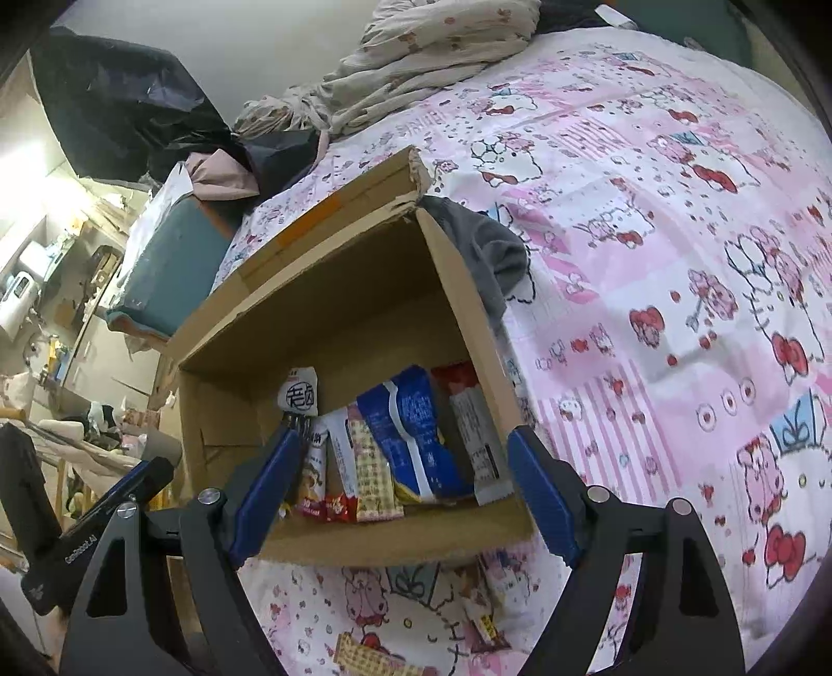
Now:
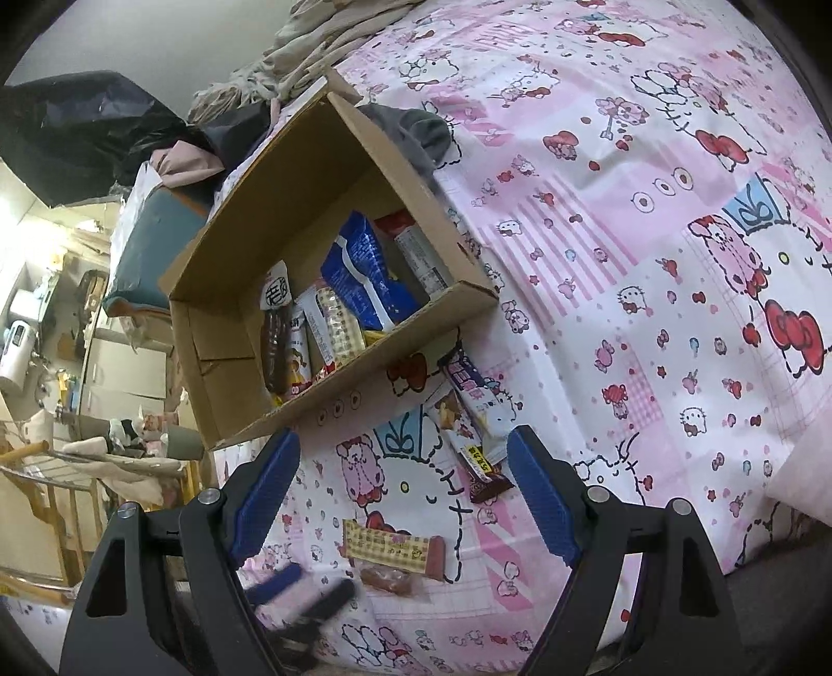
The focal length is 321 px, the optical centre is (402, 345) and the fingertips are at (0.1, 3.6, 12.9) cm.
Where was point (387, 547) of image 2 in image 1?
[382, 667]
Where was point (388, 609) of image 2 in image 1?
out of view
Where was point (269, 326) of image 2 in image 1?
[286, 428]
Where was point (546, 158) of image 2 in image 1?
[627, 336]
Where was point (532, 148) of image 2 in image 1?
[616, 321]
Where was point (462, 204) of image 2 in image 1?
[526, 362]
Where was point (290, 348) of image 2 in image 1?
[307, 462]
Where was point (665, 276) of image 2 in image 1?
[700, 500]
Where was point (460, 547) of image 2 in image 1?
out of view
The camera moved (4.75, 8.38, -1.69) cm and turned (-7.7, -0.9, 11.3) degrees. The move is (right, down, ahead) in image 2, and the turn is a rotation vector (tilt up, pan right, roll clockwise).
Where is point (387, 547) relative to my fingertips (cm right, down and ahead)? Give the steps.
Match in image 1: (382, 667)
Lens distortion: too large to triangulate
Estimated depth ≈ 21.1 cm
Right of the camera ≈ -1.2 cm
Down from the camera ≈ 15.5 cm
From the fingertips = (right, down, depth) - fingertips = (-1.2, 15.5, 21.1) - (0.1, 3.6, 12.9) = (-1.3, 11.9, 8.2) cm
Is that point where the fingertips would close? no
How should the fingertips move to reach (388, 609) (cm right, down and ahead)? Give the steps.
Match in image 1: out of view, so can't triangulate
Estimated depth ≈ 19.9 cm
Right of the camera ≈ -1.2 cm
Down from the camera ≈ 21.8 cm
From the fingertips = (right, down, depth) - fingertips = (-1.2, 21.8, 19.9) - (0.1, 3.6, 12.9) = (-1.3, 18.2, 7.0) cm
Is that point where the fingertips would close? no
